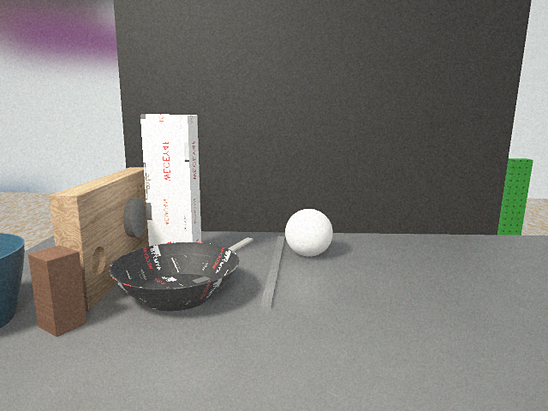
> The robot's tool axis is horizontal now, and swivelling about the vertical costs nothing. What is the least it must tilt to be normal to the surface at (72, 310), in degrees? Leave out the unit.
0
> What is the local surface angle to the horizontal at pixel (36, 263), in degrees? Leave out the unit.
90
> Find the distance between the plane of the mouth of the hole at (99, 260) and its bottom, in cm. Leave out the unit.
0.7
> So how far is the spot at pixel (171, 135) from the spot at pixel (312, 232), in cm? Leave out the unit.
21.6
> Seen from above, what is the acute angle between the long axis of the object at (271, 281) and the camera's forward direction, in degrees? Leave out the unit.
5
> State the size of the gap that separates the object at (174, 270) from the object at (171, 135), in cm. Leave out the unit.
0.7
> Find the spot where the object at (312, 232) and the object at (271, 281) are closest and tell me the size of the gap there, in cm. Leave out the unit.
1.5
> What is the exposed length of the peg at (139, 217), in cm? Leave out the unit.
1.0
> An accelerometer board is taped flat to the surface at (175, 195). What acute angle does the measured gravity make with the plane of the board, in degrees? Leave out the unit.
0
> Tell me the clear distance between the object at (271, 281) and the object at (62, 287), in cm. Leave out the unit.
16.7
